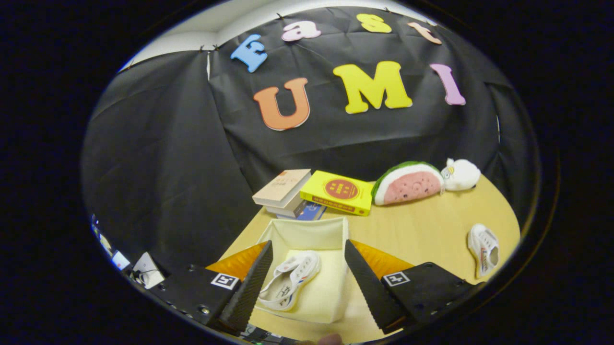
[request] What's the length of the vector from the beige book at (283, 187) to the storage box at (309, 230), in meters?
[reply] I'd say 0.333 metres.
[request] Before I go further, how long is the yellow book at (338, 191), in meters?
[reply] close to 0.264 metres
